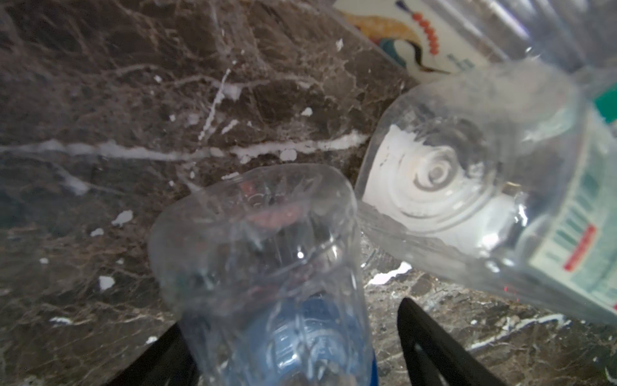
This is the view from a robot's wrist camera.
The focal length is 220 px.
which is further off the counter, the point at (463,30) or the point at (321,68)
point at (463,30)
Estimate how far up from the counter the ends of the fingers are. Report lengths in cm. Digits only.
2.8
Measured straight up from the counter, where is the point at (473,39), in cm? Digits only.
4.6
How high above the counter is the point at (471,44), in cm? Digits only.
4.5
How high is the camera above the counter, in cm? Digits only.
10.4
